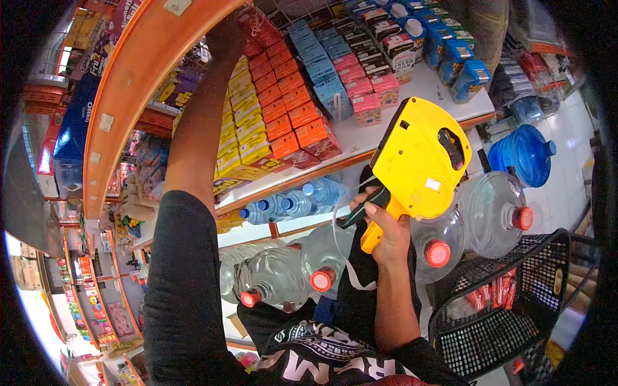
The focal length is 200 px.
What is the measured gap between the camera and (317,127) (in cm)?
31.4

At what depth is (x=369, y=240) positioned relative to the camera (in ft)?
0.899

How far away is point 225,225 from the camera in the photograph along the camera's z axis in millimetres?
885

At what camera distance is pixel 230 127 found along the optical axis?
0.384 metres

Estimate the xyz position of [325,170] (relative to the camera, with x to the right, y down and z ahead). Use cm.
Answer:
(4.3, -5.8, 45.8)

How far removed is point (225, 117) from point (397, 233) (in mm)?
406

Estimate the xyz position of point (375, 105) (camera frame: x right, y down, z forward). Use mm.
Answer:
(122, -160, 307)

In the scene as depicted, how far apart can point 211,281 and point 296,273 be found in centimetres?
54.4

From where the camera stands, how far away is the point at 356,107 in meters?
0.322

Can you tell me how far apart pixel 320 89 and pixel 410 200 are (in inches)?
9.33

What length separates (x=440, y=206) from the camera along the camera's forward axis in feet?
0.738

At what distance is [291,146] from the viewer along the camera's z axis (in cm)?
33.4

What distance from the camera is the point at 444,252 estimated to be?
331 mm

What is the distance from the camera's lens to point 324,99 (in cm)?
31.3

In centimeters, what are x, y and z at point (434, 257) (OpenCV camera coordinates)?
(27.0, 13.0, 34.1)
